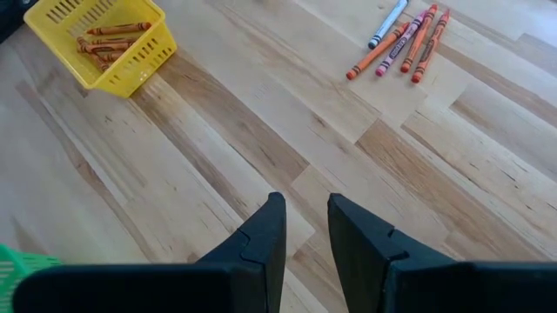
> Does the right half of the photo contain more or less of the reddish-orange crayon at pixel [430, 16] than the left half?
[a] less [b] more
b
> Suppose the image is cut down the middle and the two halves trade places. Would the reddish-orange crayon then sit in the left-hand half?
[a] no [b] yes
b
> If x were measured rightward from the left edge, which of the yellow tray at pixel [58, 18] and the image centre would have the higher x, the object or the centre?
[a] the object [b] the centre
b
